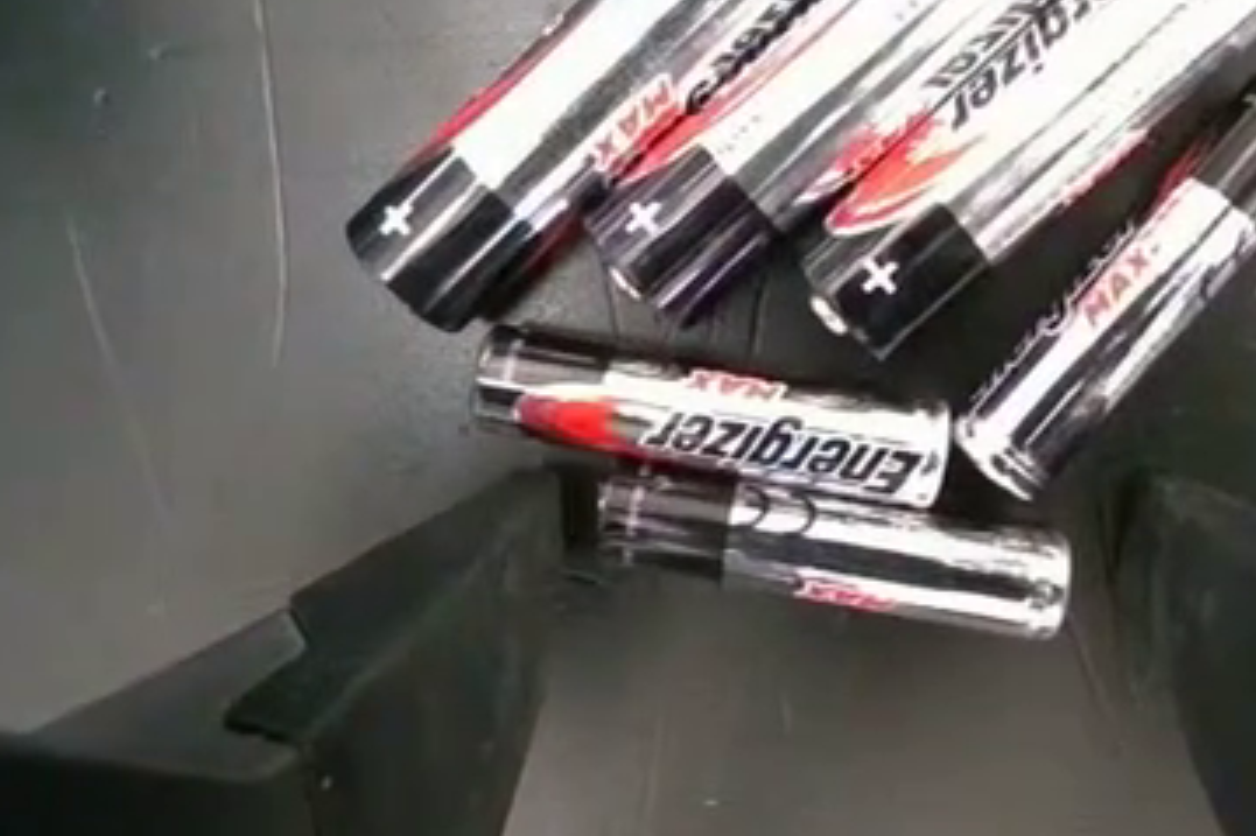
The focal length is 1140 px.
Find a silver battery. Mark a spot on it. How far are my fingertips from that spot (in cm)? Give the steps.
Where the fingertips would meet: pixel (854, 534), depth: about 11.0 cm
Silver battery: pixel (687, 8), depth: about 10.1 cm
Ahead = object depth - fingertip depth = 10.1 - 11.0 = -0.9 cm
Right of the fingertips: about -1.6 cm
Down from the fingertips: about -4.8 cm
Distance = sqrt(ahead^2 + right^2 + down^2) = sqrt((-0.9)^2 + (-1.6)^2 + (-4.8)^2) = 5.1 cm
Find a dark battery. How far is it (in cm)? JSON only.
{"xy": [1124, 313], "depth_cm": 10.3}
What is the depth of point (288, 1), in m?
0.110
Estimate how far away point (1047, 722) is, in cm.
11.4
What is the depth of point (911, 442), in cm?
10.3
